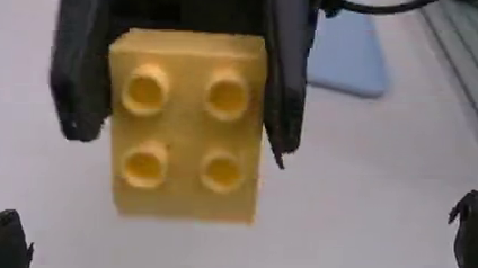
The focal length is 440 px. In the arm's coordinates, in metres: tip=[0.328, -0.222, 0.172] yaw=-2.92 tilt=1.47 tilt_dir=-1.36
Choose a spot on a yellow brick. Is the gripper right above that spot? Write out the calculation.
Yellow brick: at (188, 125)
Spot straight below the gripper: (240, 230)
Error right in the image ≈ -0.013 m
Error up in the image ≈ 0.006 m
Image right, in the arm's axes = (cos(yaw), sin(yaw)) = (cos(-2.92), sin(-2.92)) = (-0.976, -0.220)
Image up, in the arm's axes = (-sin(yaw), cos(yaw)) = (0.220, -0.976)
Move = error right × image right + error up × image up = -0.013 × (-0.976, -0.220) + 0.006 × (0.220, -0.976) = (0.014, -0.003) m
Goal = tip + move = (0.328, -0.222) + (0.014, -0.003) = (0.342, -0.225) m
Length of the move = √(0.014² + (-0.003)²) = 0.014 m
Lined up (within 0.02 m)? 0.014 < 0.02, so yes
